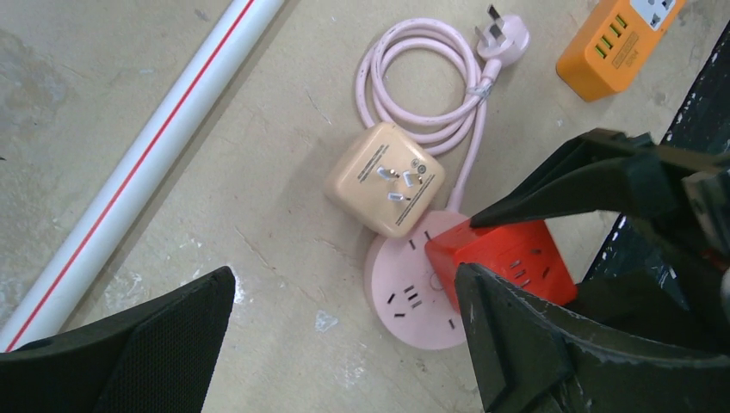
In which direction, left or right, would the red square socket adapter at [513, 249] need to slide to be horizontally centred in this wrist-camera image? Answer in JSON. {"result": "left"}
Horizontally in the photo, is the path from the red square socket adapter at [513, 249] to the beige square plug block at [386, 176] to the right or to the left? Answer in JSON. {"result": "left"}
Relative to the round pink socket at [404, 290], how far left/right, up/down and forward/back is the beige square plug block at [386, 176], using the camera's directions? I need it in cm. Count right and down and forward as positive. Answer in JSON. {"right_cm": -1.4, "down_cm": -7.6, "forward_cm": -4.5}
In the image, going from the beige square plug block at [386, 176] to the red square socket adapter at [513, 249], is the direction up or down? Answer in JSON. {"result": "down"}
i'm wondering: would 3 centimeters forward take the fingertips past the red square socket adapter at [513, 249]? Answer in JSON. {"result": false}
